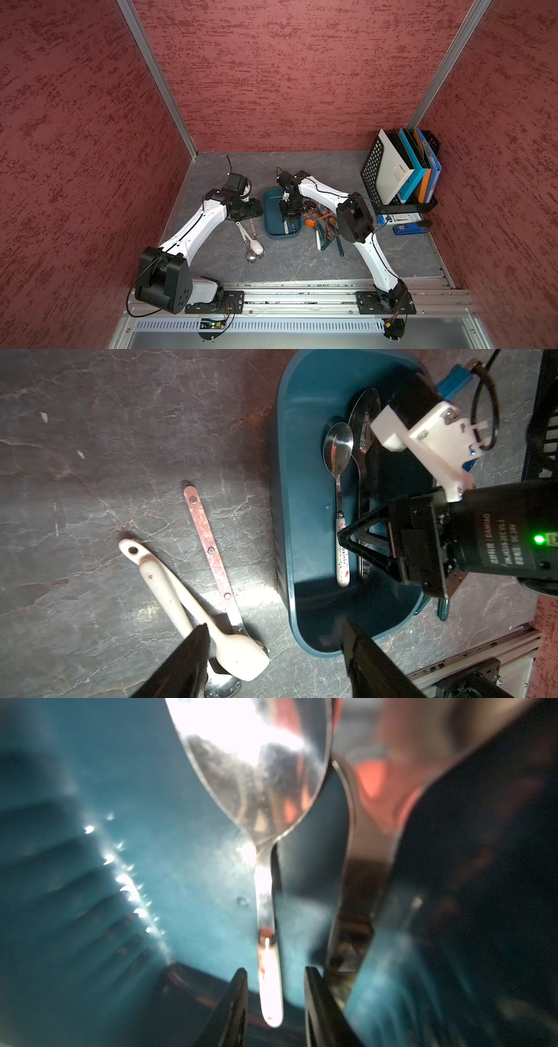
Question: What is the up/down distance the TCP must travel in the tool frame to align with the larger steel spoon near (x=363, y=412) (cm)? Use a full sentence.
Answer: The up/down offset of the larger steel spoon near (x=363, y=412) from the tool axis, in the gripper frame, is 9.1 cm up.

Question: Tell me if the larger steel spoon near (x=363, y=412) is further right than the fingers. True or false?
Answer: true

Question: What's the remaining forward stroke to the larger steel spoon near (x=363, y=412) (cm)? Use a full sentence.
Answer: The along-axis distance from the fingertips to the larger steel spoon near (x=363, y=412) works out to 16.9 cm.

